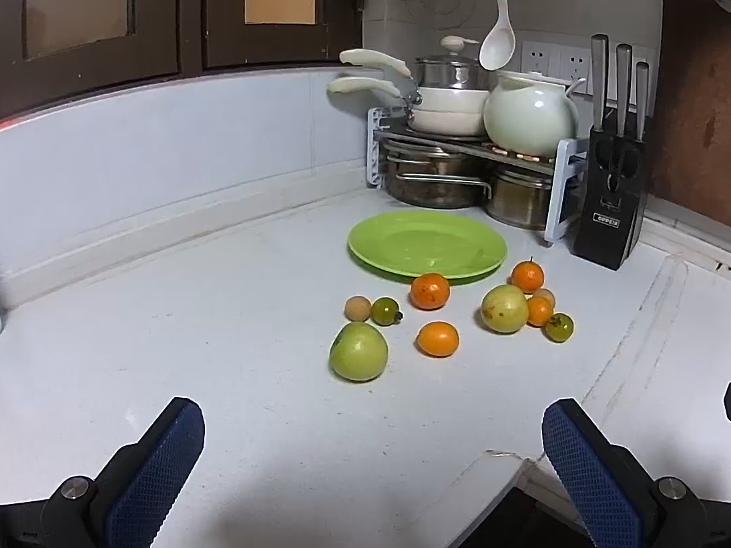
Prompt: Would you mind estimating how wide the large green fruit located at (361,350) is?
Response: about 2 inches

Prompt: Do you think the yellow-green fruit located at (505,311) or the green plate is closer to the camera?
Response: the yellow-green fruit

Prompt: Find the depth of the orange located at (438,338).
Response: about 15 inches

